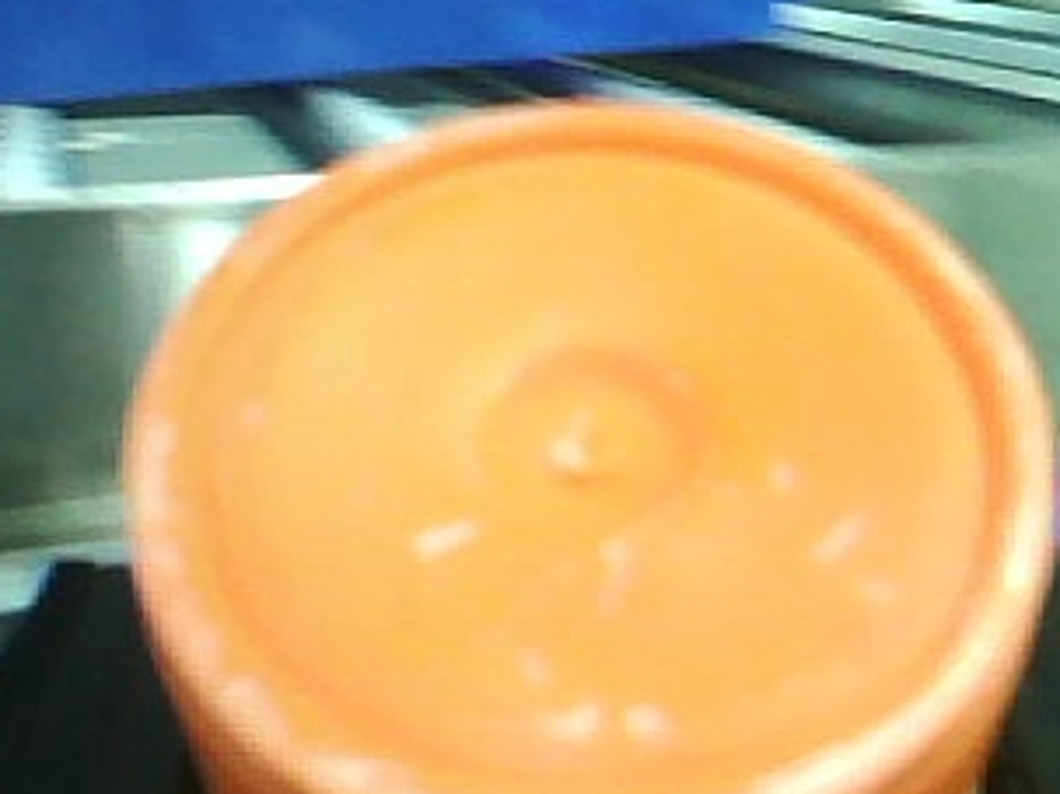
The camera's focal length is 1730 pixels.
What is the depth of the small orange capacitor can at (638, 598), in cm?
8.2
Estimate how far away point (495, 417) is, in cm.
8.7
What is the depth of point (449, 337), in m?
0.089
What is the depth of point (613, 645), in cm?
7.9
